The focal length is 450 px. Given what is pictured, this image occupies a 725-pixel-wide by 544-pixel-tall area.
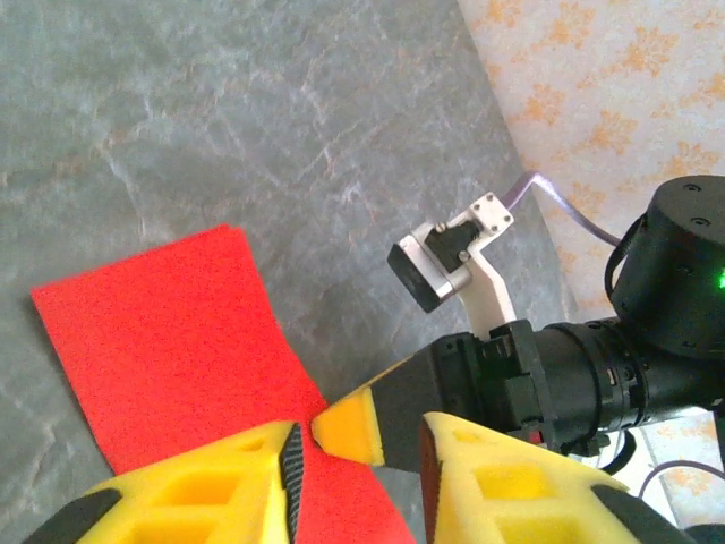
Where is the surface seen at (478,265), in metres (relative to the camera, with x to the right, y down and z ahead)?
(0.060, -0.004, 0.222)

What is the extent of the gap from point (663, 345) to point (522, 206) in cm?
36.3

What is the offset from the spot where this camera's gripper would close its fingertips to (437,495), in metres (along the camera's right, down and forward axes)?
(0.012, 0.001, -0.023)

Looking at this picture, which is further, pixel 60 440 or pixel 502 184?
pixel 502 184

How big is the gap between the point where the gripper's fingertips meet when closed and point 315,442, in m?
0.138

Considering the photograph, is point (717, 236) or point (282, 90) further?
point (282, 90)

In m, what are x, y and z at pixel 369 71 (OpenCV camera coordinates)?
(0.010, -0.163, 0.359)

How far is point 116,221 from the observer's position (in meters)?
0.185

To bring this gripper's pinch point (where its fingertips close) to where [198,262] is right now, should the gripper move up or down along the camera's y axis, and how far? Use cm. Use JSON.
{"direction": "up", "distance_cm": 4.0}

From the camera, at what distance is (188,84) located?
229 mm

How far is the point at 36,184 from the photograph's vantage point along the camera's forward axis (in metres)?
0.167

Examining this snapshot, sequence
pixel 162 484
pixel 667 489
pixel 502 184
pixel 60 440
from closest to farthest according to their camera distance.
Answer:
1. pixel 162 484
2. pixel 60 440
3. pixel 502 184
4. pixel 667 489

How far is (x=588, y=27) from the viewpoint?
54.5 cm

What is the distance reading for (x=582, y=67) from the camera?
56.1 centimetres

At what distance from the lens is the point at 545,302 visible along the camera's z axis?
1.662 ft

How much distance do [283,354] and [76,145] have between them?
0.428 feet

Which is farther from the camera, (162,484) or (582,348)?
(582,348)

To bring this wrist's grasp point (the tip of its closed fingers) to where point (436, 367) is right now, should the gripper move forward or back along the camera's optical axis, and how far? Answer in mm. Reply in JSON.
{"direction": "forward", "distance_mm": 110}

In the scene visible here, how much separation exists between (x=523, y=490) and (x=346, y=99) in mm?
304

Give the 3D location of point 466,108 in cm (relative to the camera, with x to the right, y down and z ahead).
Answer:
(11.9, -17.9, 48.3)

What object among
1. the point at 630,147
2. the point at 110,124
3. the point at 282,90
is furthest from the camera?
the point at 630,147

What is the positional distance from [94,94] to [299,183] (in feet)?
0.370

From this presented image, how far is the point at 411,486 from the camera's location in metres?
0.272

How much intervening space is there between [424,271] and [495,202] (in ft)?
0.172

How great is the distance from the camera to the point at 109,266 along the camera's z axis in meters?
0.178

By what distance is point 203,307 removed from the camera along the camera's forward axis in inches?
7.98
